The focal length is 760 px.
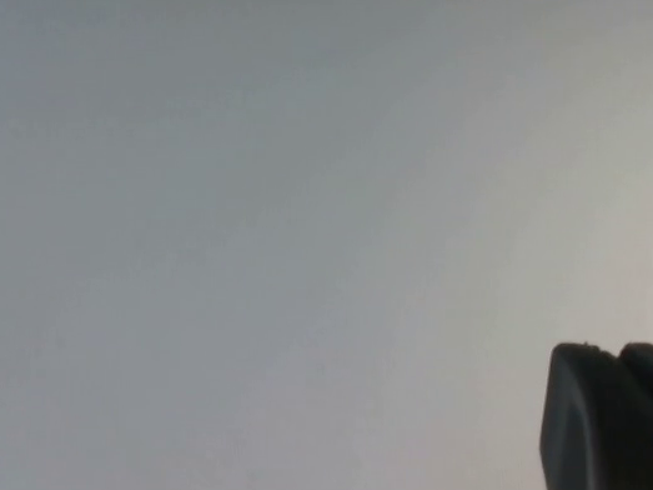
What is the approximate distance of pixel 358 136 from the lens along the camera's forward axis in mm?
503

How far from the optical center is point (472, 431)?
0.516 metres

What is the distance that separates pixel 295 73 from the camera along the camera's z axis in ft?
1.619

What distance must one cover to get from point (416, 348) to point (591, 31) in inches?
9.99

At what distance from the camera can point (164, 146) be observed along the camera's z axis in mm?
478

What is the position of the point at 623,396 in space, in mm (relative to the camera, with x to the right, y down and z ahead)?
(38, 19, 97)

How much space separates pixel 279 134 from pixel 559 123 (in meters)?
0.198

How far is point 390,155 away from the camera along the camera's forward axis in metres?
0.507

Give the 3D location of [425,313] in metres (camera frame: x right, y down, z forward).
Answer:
(0.066, 0.046, 0.511)

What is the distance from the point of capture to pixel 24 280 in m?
0.463

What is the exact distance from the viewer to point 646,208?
54.1 centimetres

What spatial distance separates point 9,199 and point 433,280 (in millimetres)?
273

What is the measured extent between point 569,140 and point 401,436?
23.5cm

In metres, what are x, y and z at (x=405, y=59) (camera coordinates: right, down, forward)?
(0.053, -0.124, 0.508)

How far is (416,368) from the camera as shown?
0.509m

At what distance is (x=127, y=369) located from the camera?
18.72 inches

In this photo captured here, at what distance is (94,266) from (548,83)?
329 millimetres

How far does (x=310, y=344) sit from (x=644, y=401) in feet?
1.334
